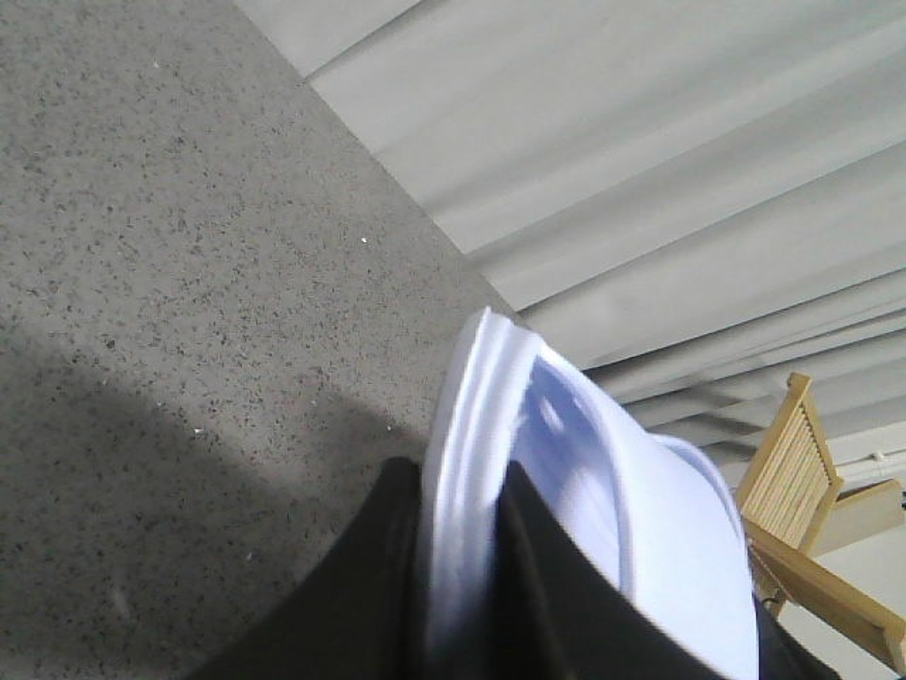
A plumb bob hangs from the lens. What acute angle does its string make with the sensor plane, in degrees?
About 23°
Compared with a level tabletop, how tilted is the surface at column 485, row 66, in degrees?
About 89°
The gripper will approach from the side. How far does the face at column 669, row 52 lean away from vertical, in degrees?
About 1°
